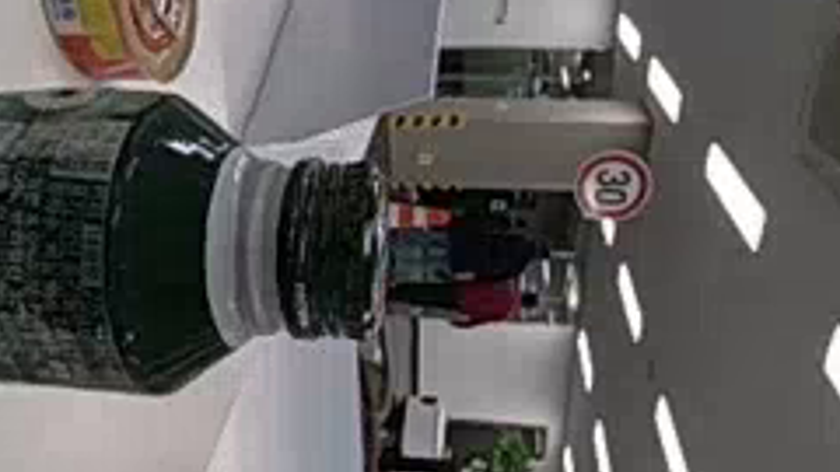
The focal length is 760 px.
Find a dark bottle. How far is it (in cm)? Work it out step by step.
Position in the image: (47, 239)
Opposite edges: (54, 92), (54, 382)
Size in the image = 382 - 92 = 290 px
True size: about 6.1 cm
Distance from the camera = focal length * true size / size in the image = 760 * 6.1 / 290 = 16.0 cm
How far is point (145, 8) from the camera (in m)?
0.281
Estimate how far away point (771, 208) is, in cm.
468.3
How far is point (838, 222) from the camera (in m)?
3.786
